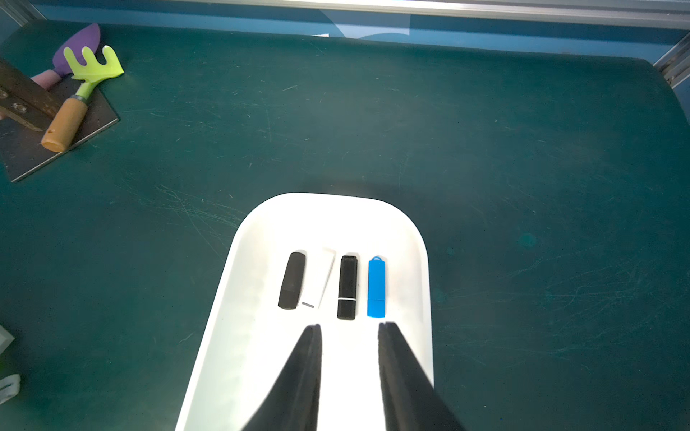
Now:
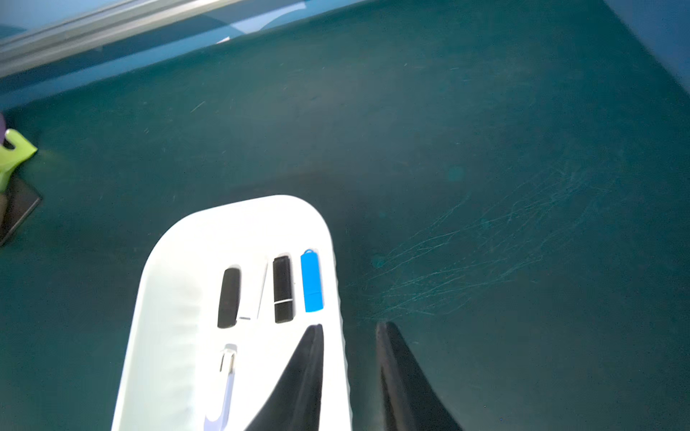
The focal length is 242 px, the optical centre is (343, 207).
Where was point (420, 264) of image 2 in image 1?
[480, 312]
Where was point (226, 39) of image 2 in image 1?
[326, 35]
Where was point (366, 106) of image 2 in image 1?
[452, 146]
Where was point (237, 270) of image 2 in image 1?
[303, 256]
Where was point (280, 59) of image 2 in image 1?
[377, 72]
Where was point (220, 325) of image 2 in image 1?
[281, 305]
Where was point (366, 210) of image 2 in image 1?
[436, 243]
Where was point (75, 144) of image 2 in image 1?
[162, 80]
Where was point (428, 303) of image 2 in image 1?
[482, 353]
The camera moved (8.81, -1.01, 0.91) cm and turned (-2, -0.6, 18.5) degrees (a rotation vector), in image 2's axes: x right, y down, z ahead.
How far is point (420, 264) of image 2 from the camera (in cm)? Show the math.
In image 1: (480, 312)
Lens distortion: small
Without the rotation = (480, 312) rotated by (2, 0.6, -18.5) degrees = (507, 254)
Disparity in x = 507 − 420 = 87 px
Pixels from centre = 507 − 343 = 164 px
Depth = (focal length × move right − pixels from centre × move ahead) ÷ disparity = (242 × 8.81 − 164 × 0.91) ÷ 87 = (2132.02 − 149.24) ÷ 87 = 1982.78 ÷ 87 = 22.8 cm
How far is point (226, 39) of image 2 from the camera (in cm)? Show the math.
In image 1: (326, 35)
Lens distortion: small, but non-square pixels can throw off triangulation
Estimated depth ≈ 43.9 cm
